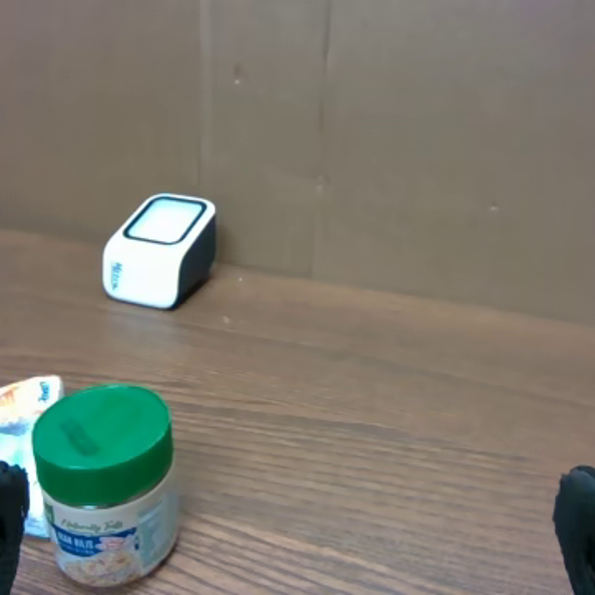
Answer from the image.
- Robot self-check: advance 9 centimetres in gripper direction; still short of the jar located at (103, 430)?
- yes
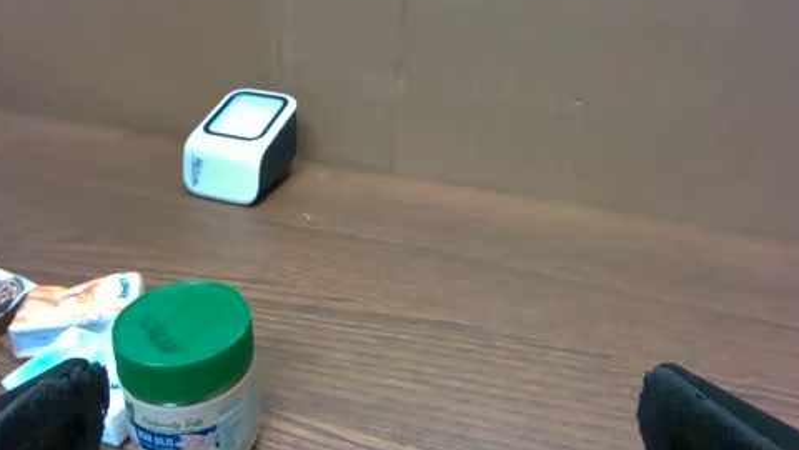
- Robot self-check: advance 10 centimetres in gripper direction; still short of the jar located at (183, 327)?
- yes
